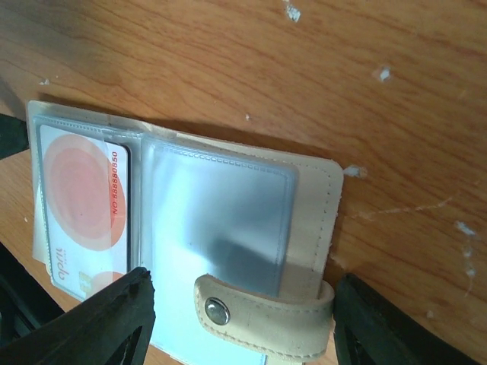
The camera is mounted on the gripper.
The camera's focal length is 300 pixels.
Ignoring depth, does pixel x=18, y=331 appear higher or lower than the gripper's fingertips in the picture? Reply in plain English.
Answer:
Pixel x=18, y=331 is lower in the picture.
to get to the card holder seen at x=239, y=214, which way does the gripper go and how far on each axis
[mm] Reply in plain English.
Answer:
Should be 3 mm to the left, 17 mm up and 13 mm forward.
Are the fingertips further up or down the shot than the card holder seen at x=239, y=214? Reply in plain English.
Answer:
In the shot, the fingertips appear further down.
